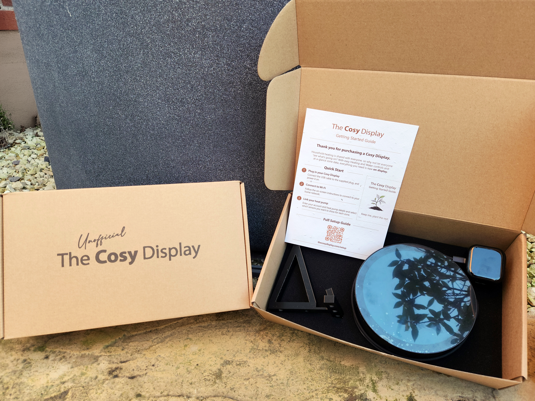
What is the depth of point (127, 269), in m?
0.485
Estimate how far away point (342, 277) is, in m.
0.524
